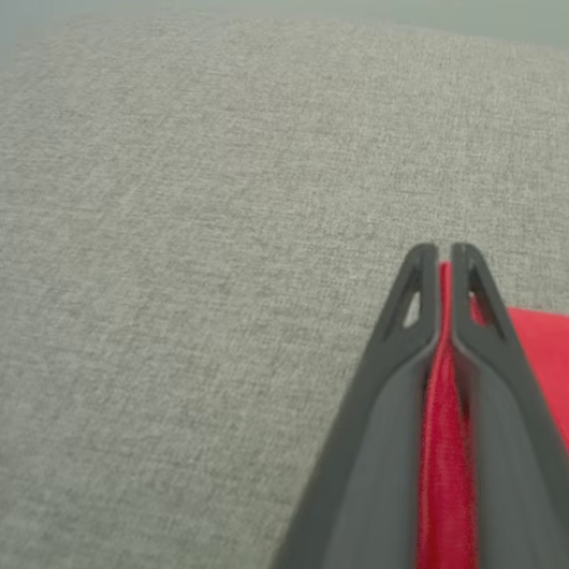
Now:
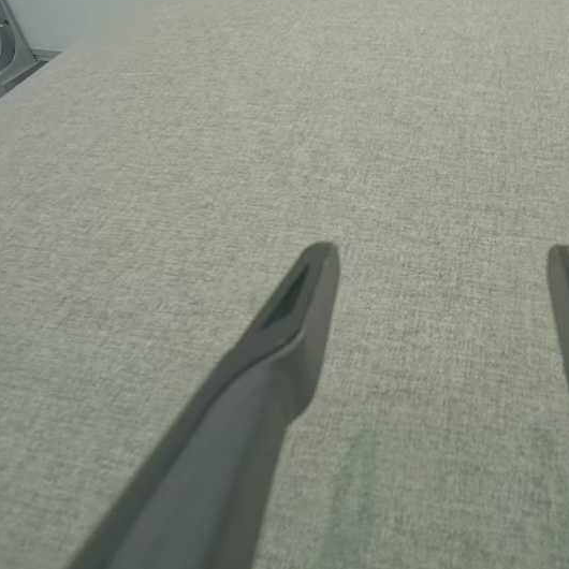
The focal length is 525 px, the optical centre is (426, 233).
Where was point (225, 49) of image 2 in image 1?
out of view
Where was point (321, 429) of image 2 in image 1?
out of view
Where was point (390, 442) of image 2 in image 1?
out of view
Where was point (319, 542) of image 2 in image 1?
out of view
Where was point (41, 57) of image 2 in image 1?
out of view
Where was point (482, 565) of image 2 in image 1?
out of view
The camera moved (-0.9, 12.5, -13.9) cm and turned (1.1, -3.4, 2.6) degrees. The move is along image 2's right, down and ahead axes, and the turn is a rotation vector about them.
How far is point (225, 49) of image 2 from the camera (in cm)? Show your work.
Same point in image 1: out of view, so can't triangulate
Depth by eye ≈ 28.8 cm
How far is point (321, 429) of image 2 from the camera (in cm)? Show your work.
Same point in image 1: out of view, so can't triangulate
Depth by eye ≈ 14.3 cm
